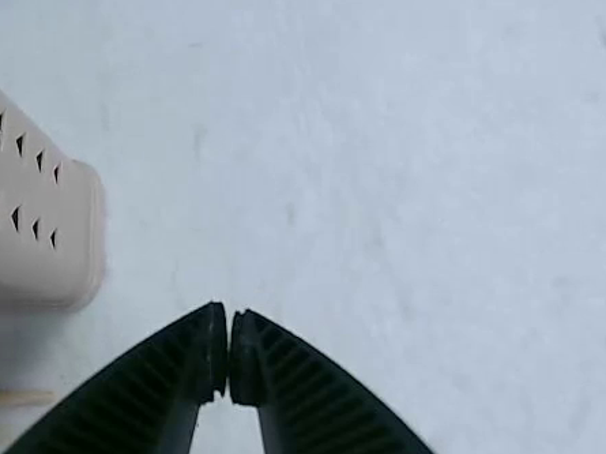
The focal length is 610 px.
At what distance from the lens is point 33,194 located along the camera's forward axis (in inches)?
9.14

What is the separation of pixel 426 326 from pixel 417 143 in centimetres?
8.5

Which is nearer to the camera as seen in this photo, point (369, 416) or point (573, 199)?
point (369, 416)

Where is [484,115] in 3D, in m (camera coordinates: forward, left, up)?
(0.295, -0.084, 0.052)

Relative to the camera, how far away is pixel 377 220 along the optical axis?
0.933 ft

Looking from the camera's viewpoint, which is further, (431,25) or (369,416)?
(431,25)

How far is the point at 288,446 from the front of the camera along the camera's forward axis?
3.71 inches

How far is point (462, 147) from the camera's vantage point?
0.955ft

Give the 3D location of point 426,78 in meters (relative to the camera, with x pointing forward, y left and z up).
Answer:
(0.301, -0.059, 0.071)

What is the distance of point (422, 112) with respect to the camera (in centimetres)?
29.6

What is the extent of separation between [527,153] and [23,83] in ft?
0.819

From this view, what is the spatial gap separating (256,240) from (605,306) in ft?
0.505

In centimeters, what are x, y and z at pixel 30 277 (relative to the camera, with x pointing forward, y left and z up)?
(22.9, 10.4, -1.9)

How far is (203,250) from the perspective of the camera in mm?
285

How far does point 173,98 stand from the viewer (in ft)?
0.999

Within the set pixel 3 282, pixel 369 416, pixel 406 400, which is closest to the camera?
pixel 369 416

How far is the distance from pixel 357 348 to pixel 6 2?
257 millimetres

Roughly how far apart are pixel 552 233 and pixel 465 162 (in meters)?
0.049

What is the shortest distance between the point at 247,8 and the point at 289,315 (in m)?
0.157

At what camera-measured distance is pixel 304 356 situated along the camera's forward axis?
0.119 meters

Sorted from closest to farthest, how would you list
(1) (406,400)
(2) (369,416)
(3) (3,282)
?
(2) (369,416)
(3) (3,282)
(1) (406,400)

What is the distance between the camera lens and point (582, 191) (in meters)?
0.284

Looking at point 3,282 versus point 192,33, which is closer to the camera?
point 3,282
